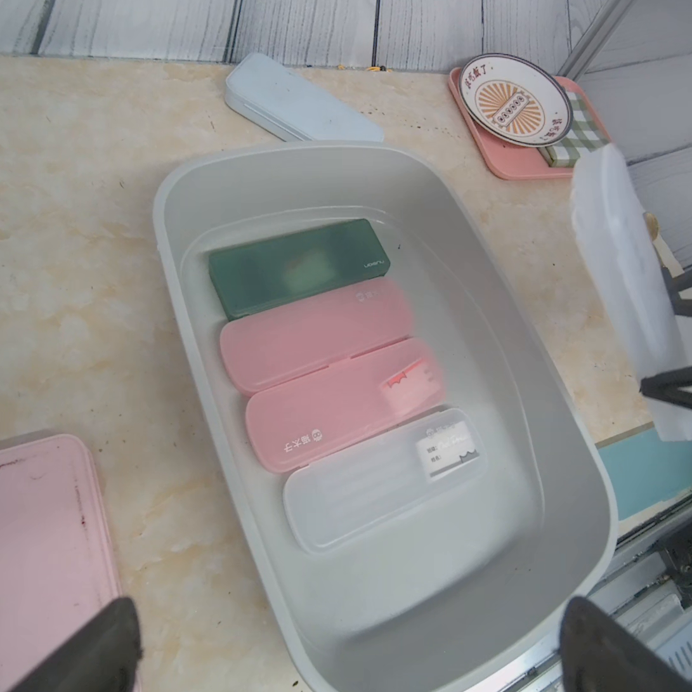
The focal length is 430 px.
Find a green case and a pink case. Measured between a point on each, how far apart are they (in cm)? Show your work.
Green case: pixel (265, 273), depth: about 43.2 cm
Pink case: pixel (286, 341), depth: about 41.6 cm
Offset in the image plane: about 7.0 cm
Depth offset = 43.2 - 41.6 = 1.6 cm
Distance = sqrt(offset in the image plane^2 + depth offset^2) = sqrt(7.0^2 + 1.6^2) = 7.2 cm
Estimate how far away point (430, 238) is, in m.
0.495
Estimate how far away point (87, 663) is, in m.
0.074
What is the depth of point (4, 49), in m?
0.464
